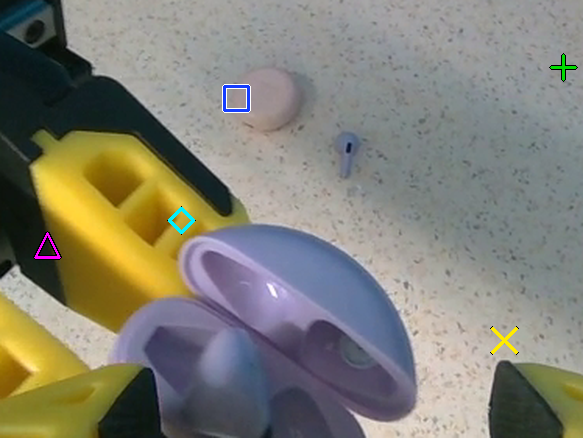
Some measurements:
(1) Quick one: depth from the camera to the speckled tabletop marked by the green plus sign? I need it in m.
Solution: I'd estimate 0.42 m.
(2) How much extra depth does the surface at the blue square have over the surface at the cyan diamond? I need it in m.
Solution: Around 0.31 m deeper.
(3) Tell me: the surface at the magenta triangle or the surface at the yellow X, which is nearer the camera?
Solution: Closer: the surface at the magenta triangle
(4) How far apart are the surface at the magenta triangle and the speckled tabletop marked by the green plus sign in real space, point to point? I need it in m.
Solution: Roughly 0.39 m.
